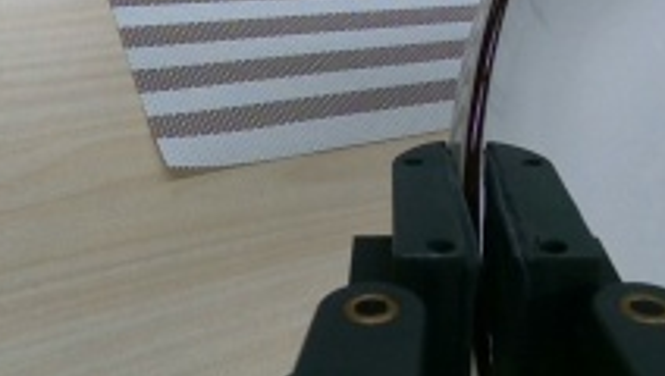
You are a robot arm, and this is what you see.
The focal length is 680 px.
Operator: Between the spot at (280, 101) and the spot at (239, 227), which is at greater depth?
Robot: The spot at (280, 101) lies farther out.
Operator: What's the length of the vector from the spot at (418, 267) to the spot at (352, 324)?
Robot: I'd say 0.5 inches.
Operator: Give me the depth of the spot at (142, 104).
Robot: Somewhere near 9.5 inches.
